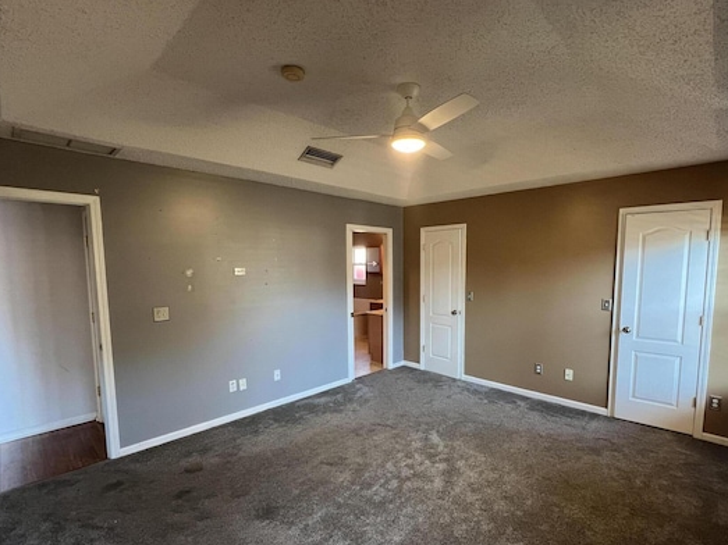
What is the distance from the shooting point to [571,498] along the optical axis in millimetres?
2394

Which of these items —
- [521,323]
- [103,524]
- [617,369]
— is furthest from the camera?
[521,323]

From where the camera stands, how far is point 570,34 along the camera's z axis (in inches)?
74.3

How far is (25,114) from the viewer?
8.15 feet

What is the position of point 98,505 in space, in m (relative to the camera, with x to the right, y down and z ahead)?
(-1.82, 1.61, 2.53)

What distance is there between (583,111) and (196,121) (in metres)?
2.90

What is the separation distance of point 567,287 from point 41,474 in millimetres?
5194

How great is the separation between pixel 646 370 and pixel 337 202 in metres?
3.96

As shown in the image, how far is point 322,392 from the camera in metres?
4.65

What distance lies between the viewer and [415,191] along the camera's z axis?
5007mm

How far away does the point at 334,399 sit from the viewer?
14.5ft

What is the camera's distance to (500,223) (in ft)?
15.1

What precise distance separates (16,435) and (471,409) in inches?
181

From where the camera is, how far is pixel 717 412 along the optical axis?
3.07 meters

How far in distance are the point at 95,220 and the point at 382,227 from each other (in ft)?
11.1

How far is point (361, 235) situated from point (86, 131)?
599 centimetres

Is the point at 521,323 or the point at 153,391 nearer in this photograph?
the point at 153,391

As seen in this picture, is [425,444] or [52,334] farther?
[52,334]

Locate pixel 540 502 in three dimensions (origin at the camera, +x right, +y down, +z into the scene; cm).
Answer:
(122, 159, 236)

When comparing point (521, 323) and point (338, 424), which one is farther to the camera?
point (521, 323)

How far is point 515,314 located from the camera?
4.46 meters

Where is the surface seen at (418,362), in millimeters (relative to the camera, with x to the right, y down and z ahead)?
(867, 1421, 5614)

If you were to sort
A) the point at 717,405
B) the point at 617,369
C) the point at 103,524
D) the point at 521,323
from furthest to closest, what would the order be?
the point at 521,323
the point at 617,369
the point at 717,405
the point at 103,524
